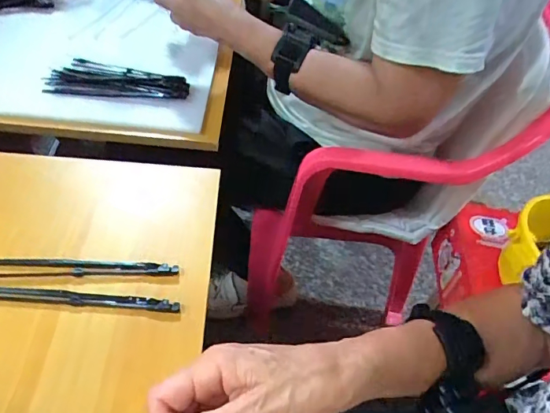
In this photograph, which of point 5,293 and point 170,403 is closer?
point 170,403

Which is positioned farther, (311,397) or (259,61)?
(259,61)

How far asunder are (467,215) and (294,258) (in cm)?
46.9

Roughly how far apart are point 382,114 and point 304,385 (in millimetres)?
372

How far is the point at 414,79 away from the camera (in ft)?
1.631

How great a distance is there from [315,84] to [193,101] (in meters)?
0.177

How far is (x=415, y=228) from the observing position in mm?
708

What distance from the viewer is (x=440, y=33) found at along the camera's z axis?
1.380ft

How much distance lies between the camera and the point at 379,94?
1.716ft

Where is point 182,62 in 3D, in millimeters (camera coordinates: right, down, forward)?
(-143, -222, 677)

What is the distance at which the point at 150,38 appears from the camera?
0.740 m

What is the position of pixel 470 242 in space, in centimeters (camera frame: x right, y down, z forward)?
(28.1, 5.2, 65.9)

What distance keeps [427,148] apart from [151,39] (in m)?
0.482

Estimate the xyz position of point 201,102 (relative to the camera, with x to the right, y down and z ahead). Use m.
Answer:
(-0.101, -0.142, 0.599)

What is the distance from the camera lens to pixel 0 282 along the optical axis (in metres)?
0.361

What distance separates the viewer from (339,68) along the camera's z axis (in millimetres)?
517

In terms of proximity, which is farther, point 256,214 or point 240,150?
point 256,214

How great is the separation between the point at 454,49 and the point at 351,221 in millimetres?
342

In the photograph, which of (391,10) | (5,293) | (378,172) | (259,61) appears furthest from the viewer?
(378,172)

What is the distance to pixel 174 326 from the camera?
0.362 m

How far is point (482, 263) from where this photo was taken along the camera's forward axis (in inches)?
24.99

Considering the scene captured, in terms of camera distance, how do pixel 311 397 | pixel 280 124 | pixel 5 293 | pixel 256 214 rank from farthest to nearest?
pixel 256 214 → pixel 280 124 → pixel 5 293 → pixel 311 397

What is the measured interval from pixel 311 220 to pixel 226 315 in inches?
13.02
